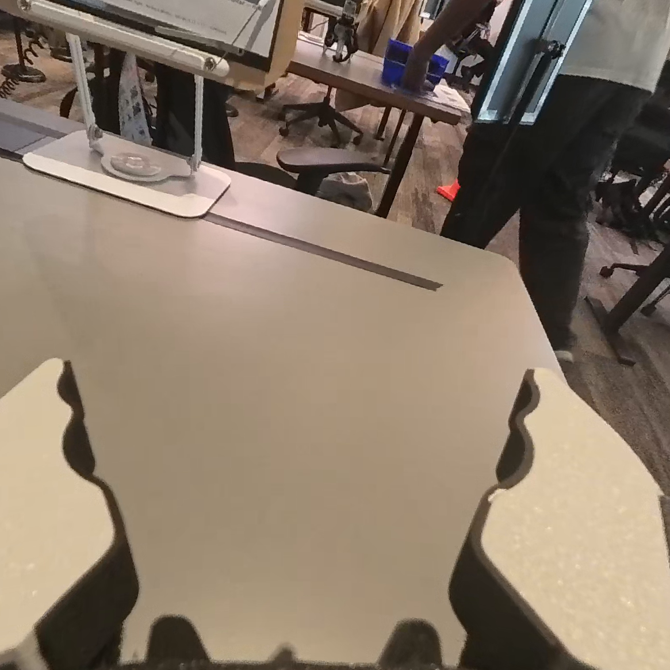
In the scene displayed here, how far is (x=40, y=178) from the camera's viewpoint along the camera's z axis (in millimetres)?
534

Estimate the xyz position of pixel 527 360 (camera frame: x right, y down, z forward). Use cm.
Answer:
(21.2, 3.5, 53.6)

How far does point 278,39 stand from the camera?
50.4 cm

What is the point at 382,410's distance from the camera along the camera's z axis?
40.0 centimetres

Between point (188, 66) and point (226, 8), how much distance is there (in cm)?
6.7

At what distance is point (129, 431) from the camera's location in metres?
0.303

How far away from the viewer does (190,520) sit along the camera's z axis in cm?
26.7

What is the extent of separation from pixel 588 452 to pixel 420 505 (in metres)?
0.261

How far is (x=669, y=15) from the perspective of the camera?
1.211 meters

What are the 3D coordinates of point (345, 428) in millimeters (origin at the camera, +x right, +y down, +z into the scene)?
(7, 79, 369)

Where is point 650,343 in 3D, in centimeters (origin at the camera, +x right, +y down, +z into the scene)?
(157.4, 7.5, 249.2)

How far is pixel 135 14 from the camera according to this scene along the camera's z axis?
1.605 feet

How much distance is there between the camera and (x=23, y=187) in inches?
20.07

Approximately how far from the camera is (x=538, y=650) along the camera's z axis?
0.058 meters
